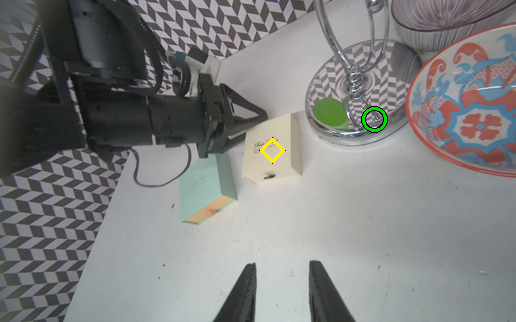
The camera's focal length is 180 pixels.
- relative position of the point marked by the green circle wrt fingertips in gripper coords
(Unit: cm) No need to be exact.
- Right by 12 cm, up by 4 cm, forward by 14 cm.
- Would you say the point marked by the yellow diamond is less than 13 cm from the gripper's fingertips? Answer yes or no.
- No.
